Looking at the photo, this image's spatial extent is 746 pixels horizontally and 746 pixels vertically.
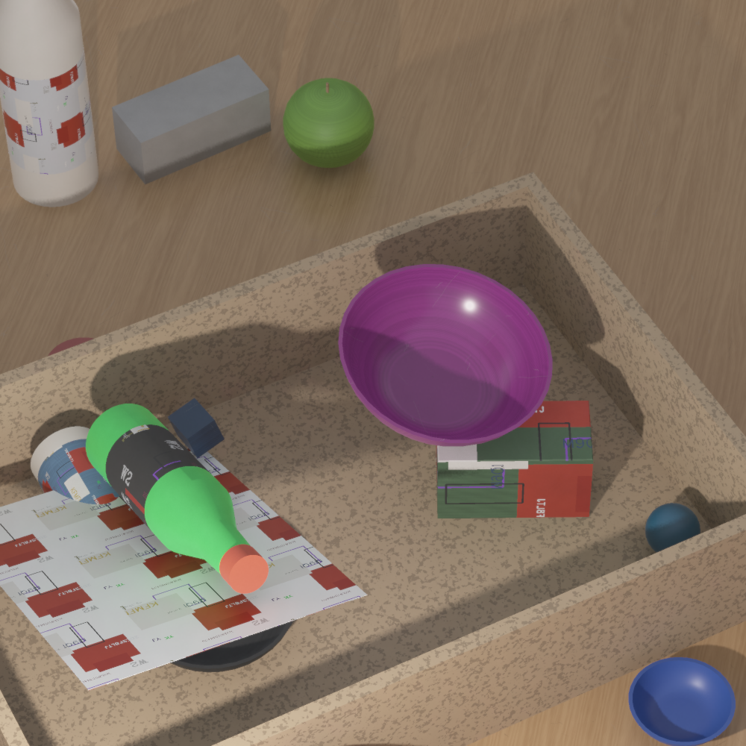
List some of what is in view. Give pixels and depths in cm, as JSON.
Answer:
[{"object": "block", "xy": [195, 427], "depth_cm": 214.6}, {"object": "bowl", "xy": [682, 701], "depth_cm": 207.4}]

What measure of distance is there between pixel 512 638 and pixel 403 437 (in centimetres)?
31.0

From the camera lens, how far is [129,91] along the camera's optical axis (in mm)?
2533

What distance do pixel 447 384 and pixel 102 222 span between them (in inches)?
16.03

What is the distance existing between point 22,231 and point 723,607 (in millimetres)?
720

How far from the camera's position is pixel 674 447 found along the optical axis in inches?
86.33

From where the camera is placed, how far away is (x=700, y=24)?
2.584 metres

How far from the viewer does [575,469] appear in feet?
7.049

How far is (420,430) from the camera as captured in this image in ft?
7.036

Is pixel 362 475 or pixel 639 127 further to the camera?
pixel 639 127

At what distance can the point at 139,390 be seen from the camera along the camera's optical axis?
2218mm

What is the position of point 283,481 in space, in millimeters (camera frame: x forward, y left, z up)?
(2222, 72, -87)

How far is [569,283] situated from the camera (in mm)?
2268

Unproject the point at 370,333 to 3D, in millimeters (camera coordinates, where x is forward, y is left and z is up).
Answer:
(2174, 2, 31)

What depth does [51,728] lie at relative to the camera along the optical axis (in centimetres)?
206.6

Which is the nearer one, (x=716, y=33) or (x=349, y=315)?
(x=349, y=315)

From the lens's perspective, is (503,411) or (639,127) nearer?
(503,411)

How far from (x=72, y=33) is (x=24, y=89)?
2.59 inches
